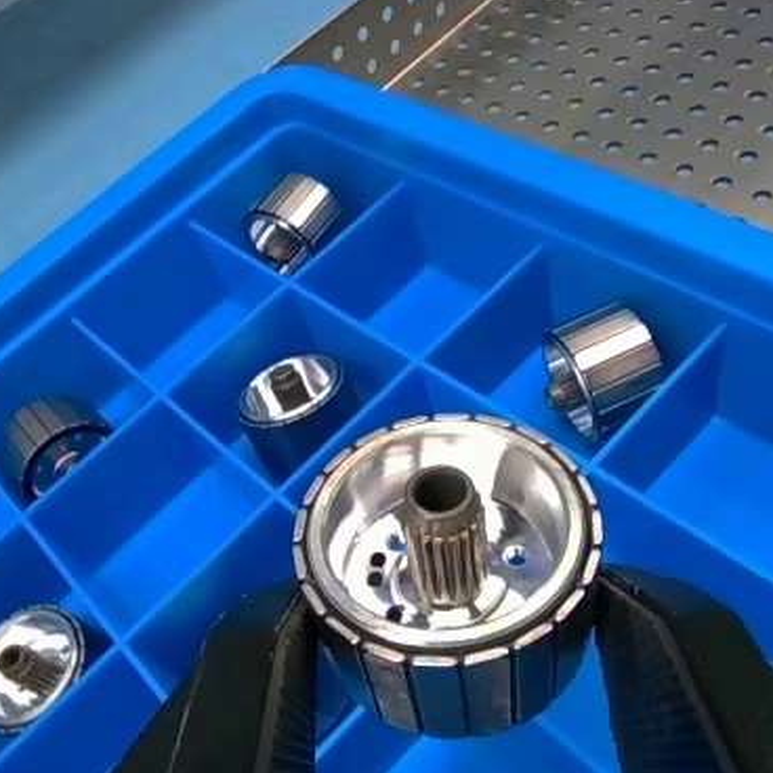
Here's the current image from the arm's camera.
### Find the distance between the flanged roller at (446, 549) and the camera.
96 millimetres

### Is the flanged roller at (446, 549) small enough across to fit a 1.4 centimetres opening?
no

